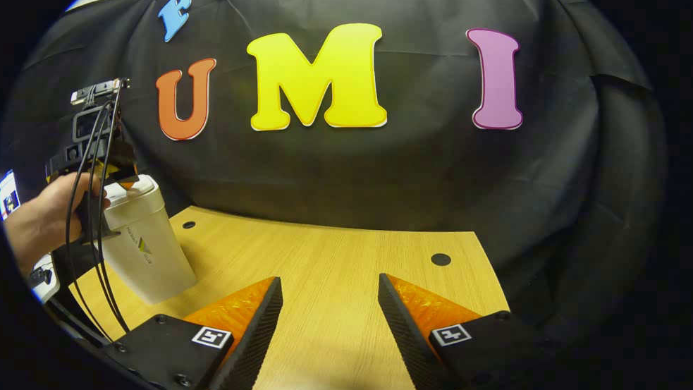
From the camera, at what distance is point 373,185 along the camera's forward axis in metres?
0.570

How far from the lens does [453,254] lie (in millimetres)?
534

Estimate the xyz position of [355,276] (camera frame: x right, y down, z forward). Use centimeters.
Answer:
(2.4, 21.6, 49.0)

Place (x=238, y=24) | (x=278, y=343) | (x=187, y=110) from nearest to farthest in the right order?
(x=278, y=343)
(x=238, y=24)
(x=187, y=110)

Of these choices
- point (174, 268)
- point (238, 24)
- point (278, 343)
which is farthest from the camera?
point (238, 24)

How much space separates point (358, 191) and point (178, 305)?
559 millimetres

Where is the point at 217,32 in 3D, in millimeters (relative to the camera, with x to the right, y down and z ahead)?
(-376, -542, 409)

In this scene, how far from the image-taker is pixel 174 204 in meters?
0.717

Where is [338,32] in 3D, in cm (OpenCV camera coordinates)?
(-1.1, -42.1, 38.8)

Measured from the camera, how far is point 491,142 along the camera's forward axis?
44.3 cm

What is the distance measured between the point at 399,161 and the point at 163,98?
2.685 feet

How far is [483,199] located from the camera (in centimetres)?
53.3

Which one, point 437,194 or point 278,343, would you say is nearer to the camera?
point 278,343

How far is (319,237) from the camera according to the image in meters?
0.641

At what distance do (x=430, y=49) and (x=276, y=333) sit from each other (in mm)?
731

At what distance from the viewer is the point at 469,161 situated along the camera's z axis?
484mm

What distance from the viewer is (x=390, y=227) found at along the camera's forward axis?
658 millimetres

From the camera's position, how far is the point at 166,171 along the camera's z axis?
0.661 meters

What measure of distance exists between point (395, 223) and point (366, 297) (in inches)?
11.05

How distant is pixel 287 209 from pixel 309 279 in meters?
0.276

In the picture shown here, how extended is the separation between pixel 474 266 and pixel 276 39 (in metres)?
0.814

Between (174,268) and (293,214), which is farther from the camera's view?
(293,214)

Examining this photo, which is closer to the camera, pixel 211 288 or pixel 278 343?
pixel 278 343
